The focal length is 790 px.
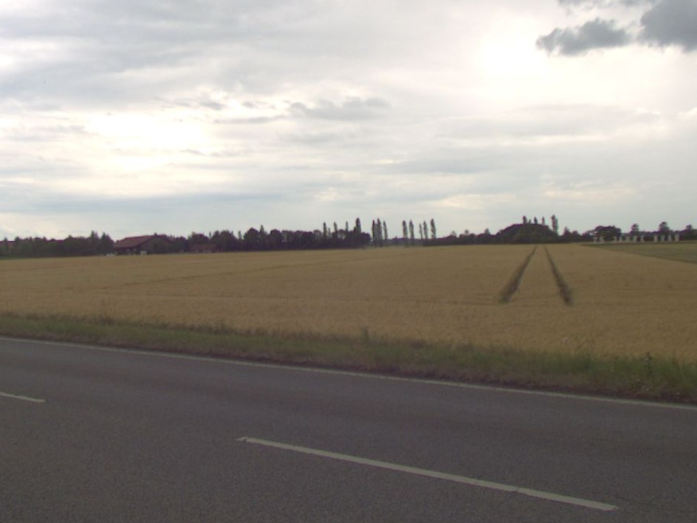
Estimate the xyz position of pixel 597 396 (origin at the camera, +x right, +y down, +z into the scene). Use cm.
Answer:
(266, 142, 891)

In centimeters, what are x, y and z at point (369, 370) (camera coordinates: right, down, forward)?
(26, 144, 1086)

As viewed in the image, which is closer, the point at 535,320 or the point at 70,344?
the point at 70,344

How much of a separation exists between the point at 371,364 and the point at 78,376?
157 inches

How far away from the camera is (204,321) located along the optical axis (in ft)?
61.6

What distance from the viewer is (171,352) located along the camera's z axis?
13225mm

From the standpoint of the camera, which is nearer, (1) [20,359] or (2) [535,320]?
(1) [20,359]

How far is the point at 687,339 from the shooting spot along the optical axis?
15.1 meters

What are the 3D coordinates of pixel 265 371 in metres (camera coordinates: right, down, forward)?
(-1.17, 1.48, 10.96)

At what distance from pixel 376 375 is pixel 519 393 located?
2.18 m

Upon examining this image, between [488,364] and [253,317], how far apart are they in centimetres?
1057

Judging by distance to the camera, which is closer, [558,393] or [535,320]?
[558,393]

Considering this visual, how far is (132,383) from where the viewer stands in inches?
388

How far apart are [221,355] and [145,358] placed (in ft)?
4.07

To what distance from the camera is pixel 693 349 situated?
13.6m

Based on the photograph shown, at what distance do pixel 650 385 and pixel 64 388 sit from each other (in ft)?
22.0

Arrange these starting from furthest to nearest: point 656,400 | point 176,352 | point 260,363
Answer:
point 176,352 → point 260,363 → point 656,400

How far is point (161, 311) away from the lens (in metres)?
22.2

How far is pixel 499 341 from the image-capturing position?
14.9m

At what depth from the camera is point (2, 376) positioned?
413 inches

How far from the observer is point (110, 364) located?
38.6ft

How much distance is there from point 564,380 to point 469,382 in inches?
43.2

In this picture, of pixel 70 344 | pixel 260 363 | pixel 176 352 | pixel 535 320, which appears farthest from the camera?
pixel 535 320
